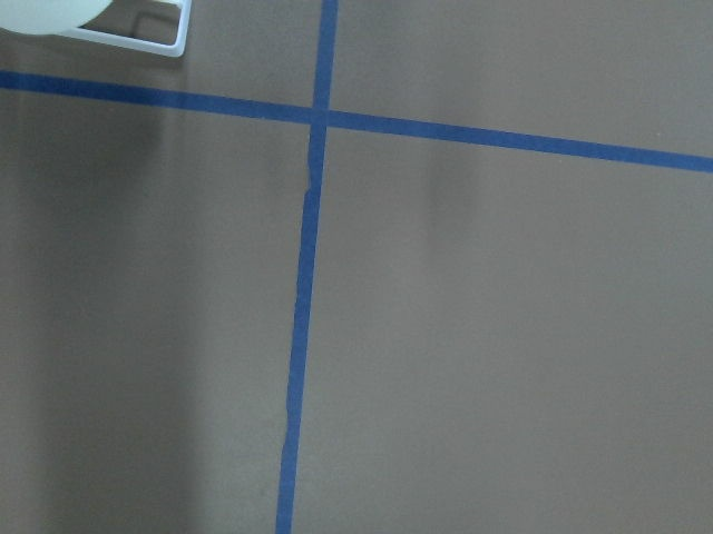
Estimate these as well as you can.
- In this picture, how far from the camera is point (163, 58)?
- 29.7 centimeters
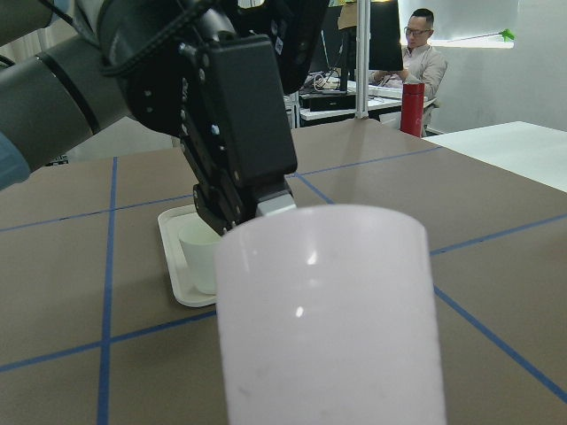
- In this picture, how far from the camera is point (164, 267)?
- 61.2 centimeters
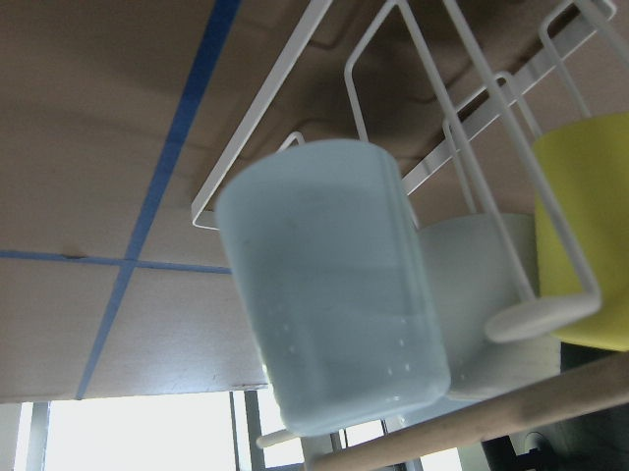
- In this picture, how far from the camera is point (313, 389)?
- 13.3 centimeters
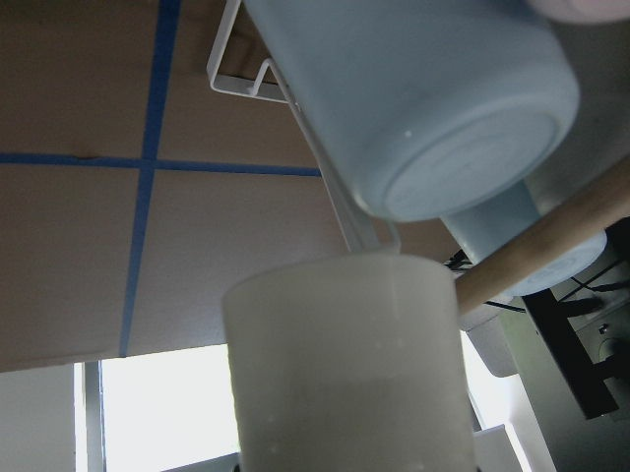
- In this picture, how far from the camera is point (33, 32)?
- 21.6 centimeters
